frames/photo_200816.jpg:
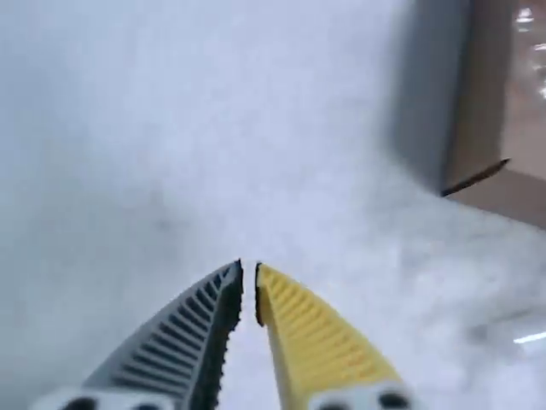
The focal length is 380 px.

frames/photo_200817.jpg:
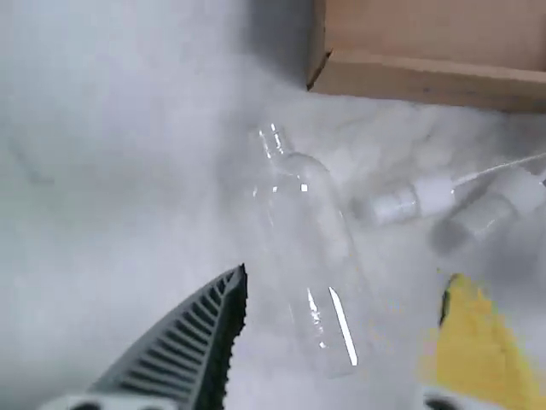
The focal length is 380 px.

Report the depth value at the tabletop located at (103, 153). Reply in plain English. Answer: The tabletop located at (103, 153) has a depth from the camera of 0.195 metres.
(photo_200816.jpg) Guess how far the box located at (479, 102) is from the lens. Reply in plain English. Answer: The distance between the lens and the box located at (479, 102) is 0.181 metres.
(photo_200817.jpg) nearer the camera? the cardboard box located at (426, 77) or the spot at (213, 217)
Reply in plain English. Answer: Checking the cardboard box located at (426, 77) against the spot at (213, 217), the one with less depth is the cardboard box located at (426, 77).
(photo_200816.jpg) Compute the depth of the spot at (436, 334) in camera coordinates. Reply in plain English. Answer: Judging by eye, the spot at (436, 334) is 0.184 metres from the camera.
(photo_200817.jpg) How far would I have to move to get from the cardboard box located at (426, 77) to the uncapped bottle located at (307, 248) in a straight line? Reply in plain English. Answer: A straight line from the cardboard box located at (426, 77) to the uncapped bottle located at (307, 248) would be 0.099 metres long.
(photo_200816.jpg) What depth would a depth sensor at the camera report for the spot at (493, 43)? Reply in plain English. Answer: The spot at (493, 43) lies at roughly 0.179 metres from the camera.
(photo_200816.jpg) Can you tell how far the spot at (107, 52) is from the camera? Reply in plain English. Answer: Judging by eye, the spot at (107, 52) is 0.206 metres from the camera.
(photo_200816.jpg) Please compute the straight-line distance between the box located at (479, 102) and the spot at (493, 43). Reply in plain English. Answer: As the crow flies, the box located at (479, 102) to the spot at (493, 43) is 0.027 metres.
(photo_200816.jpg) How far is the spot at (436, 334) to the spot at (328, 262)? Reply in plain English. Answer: The spot at (436, 334) and the spot at (328, 262) are 0.061 metres apart.
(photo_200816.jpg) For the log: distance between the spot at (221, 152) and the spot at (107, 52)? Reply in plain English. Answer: Straight-line distance, the spot at (221, 152) to the spot at (107, 52): 0.082 metres.
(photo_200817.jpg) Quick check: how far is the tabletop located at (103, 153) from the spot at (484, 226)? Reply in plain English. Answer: The tabletop located at (103, 153) and the spot at (484, 226) sit about 0.205 metres from each other.
